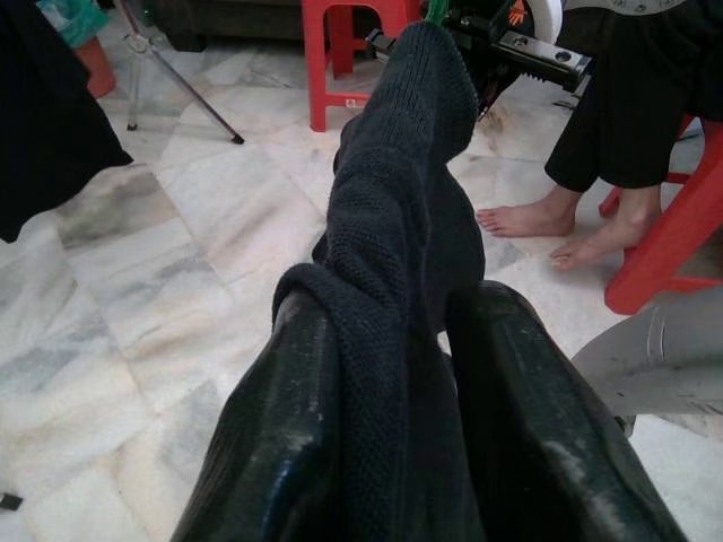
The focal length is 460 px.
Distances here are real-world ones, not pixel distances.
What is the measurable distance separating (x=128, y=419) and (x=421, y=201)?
1.031m

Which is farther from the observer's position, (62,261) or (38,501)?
(62,261)

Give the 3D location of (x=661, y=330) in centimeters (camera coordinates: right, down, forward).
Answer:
(22.6, 4.8, 34.3)

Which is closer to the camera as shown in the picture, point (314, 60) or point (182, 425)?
point (182, 425)

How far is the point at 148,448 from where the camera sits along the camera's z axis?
0.901 m

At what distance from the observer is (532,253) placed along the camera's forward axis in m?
1.127

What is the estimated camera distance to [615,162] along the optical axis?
2.774 feet

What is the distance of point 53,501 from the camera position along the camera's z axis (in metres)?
0.857

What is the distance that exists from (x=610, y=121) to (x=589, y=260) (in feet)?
0.991

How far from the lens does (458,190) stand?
0.164 m

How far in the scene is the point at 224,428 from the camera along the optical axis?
58 mm

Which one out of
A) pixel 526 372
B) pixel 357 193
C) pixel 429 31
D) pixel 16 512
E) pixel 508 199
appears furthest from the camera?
pixel 508 199

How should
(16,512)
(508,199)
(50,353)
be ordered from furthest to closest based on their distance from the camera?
(508,199) → (50,353) → (16,512)

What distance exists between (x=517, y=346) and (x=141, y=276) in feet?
4.045

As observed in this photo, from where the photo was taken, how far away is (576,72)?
0.677ft

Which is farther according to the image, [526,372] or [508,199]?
[508,199]

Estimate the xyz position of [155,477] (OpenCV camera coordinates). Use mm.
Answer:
(-402, 403, 868)

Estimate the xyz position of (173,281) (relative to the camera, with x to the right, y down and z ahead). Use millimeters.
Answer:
(-478, 35, 1134)

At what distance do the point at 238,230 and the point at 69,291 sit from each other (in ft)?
1.458

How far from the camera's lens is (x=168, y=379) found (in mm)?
981

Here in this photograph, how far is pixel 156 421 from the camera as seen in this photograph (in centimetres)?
93.1

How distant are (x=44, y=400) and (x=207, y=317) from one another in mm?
375

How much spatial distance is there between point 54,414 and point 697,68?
1357mm
